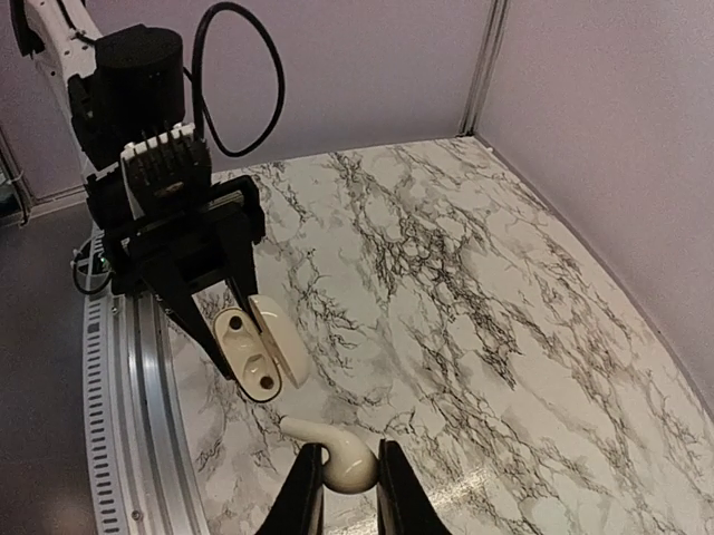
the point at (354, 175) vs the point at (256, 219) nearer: The point at (256, 219).
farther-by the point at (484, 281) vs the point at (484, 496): 20.6 cm.
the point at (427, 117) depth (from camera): 86.1 cm.
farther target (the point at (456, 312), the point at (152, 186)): The point at (456, 312).
